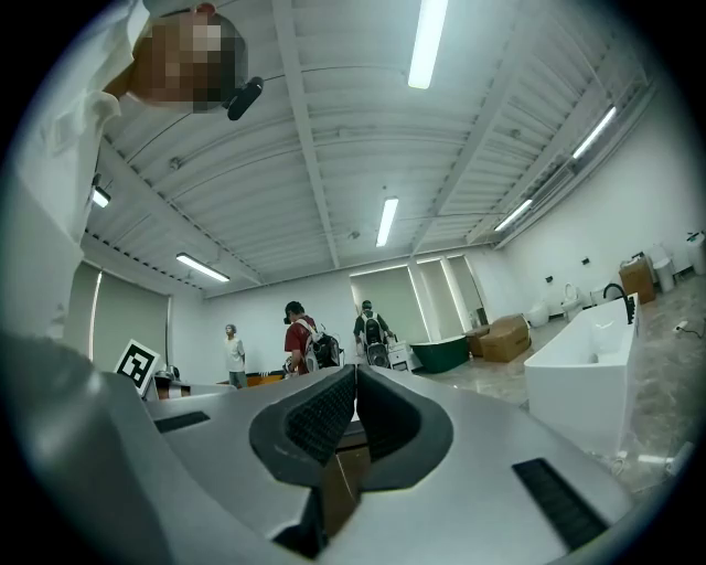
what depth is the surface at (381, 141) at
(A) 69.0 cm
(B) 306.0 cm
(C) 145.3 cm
C
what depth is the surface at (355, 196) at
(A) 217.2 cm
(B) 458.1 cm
A
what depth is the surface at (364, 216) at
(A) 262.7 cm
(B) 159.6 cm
A
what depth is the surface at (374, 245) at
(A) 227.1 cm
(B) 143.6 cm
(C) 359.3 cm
C
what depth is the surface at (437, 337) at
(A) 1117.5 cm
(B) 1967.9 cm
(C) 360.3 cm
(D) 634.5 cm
C
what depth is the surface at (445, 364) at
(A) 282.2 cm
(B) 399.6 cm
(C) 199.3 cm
A
